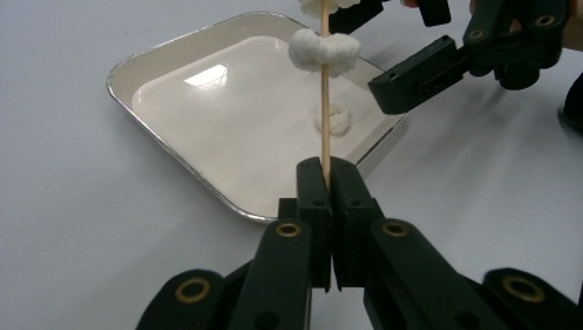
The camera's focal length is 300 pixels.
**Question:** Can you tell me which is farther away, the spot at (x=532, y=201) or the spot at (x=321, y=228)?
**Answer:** the spot at (x=532, y=201)

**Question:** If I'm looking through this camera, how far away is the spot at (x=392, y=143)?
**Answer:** 19.7 cm

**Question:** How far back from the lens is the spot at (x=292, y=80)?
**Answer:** 22.0 cm

